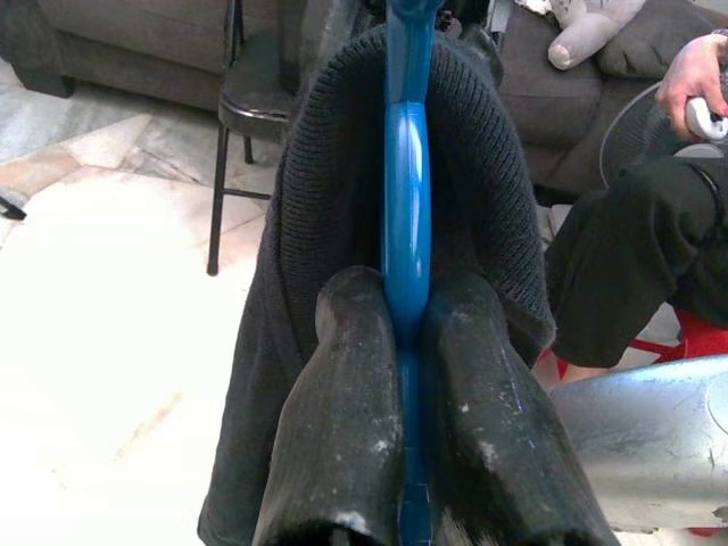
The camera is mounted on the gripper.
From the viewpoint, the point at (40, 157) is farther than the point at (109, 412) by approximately 31 cm.
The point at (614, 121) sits 105 cm from the camera.
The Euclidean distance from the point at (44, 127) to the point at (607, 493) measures 137 cm.
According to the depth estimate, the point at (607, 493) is 26 cm from the camera.
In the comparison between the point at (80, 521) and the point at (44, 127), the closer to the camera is the point at (80, 521).
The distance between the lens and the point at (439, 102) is 9 cm.
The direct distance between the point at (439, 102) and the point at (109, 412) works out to 84 cm.
